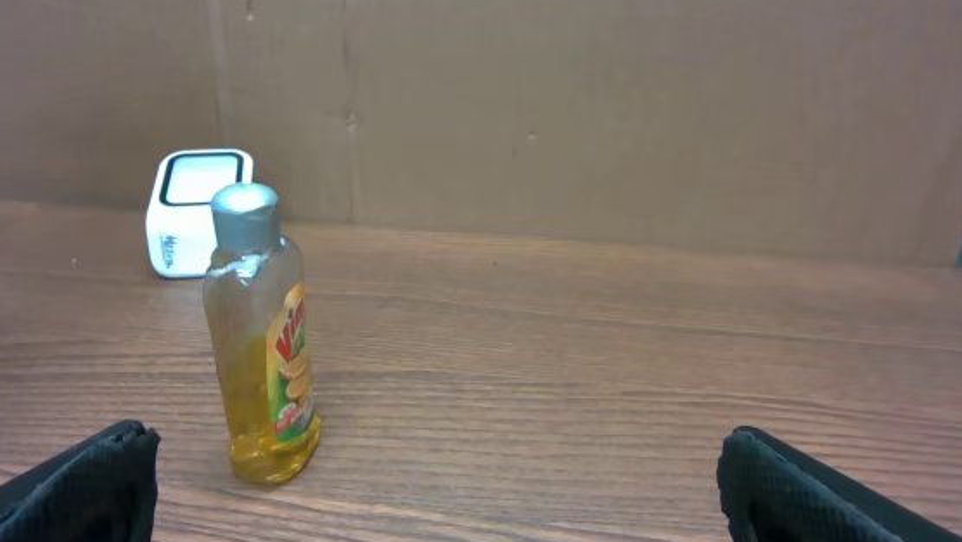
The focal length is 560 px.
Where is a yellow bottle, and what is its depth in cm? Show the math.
Pixel: (255, 307)
Opposite edges: (211, 338), (302, 328)
Span in pixels = sqrt((302 - 211)^2 + (338 - 328)^2) = 92 px
Physical span ≈ 4.6 cm
Distance = focal length * physical span / span in pixels = 560 * 4.6 / 92 = 28.0 cm
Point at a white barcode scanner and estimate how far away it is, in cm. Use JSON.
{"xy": [198, 172], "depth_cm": 54.6}
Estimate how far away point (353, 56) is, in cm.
57.1
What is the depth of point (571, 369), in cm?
41.7
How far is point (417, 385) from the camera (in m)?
0.40
